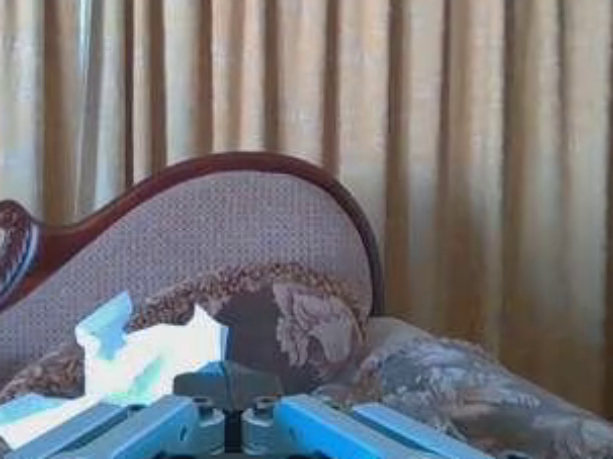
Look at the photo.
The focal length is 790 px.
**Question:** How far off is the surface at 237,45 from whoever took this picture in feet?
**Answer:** 7.3 ft or so.

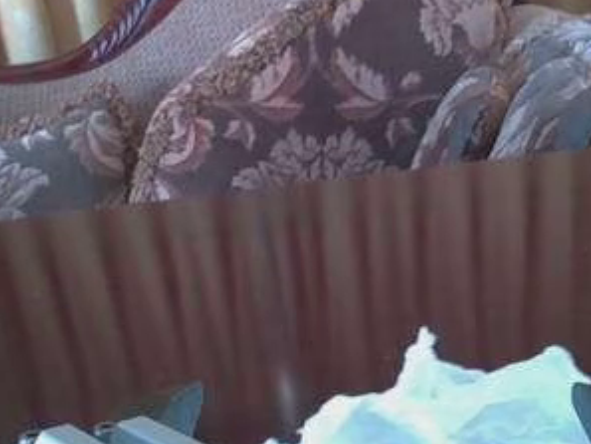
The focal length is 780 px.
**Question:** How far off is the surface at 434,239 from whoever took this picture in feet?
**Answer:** 1.5 ft or so.

